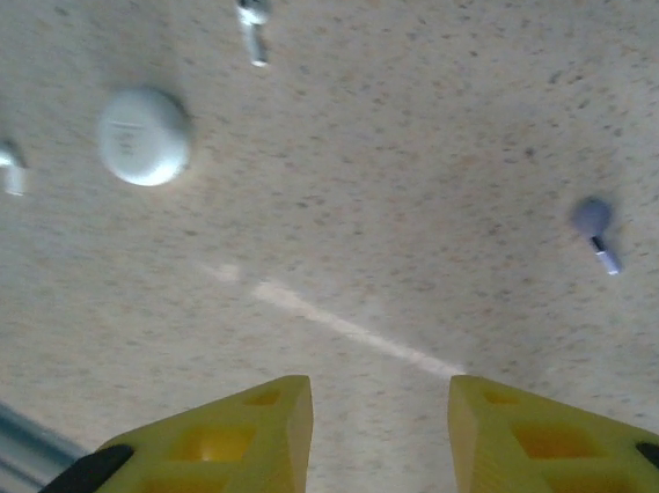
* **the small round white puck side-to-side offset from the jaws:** 11.5 cm left
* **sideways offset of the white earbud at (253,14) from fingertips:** 5.5 cm left
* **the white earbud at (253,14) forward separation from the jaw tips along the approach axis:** 15.4 cm
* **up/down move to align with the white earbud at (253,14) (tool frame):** 6.9 cm up
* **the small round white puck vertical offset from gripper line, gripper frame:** 1.8 cm up
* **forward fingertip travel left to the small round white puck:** 15.1 cm
